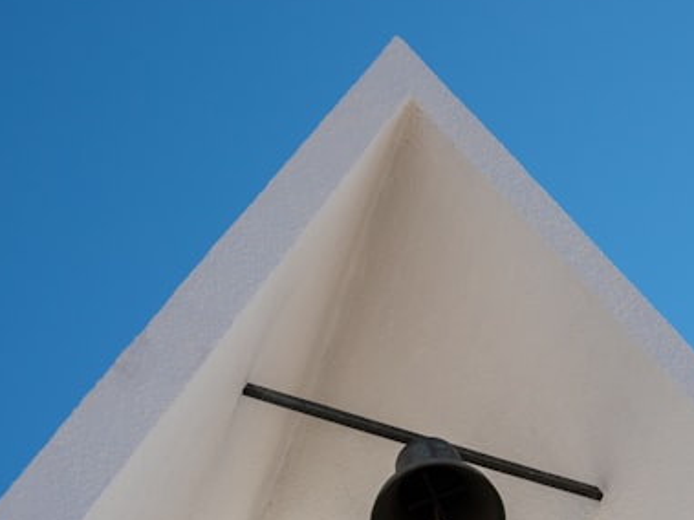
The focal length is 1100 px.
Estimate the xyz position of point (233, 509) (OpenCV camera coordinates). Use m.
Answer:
(-0.43, 0.95, 4.16)

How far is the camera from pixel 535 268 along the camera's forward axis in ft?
11.0

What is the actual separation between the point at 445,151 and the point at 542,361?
773 mm

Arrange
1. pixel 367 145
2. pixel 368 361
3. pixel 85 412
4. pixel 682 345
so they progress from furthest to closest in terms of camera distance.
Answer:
pixel 368 361, pixel 367 145, pixel 682 345, pixel 85 412

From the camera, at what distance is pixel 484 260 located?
11.8 ft

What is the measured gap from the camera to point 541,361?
3.45 metres

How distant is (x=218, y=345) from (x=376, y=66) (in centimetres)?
151

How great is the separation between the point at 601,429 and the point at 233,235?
123 centimetres

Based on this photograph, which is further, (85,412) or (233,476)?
(233,476)

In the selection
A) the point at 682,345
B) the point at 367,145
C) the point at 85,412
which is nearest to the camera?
the point at 85,412

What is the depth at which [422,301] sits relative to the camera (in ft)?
13.0

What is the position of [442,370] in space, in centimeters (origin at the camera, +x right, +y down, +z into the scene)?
(34, 39, 390)

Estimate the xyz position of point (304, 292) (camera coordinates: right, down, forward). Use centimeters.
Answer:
(-14, 11, 366)

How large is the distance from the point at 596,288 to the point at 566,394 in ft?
1.40

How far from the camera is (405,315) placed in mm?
4022

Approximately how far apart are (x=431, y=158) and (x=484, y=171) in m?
0.29

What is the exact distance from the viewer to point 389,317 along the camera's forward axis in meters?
4.09

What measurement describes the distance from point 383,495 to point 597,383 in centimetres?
72

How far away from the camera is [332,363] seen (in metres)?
4.30

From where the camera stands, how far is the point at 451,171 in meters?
3.67

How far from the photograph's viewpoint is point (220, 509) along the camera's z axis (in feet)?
12.9

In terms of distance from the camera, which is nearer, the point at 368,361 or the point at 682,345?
the point at 682,345

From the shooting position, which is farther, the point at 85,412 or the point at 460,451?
the point at 460,451
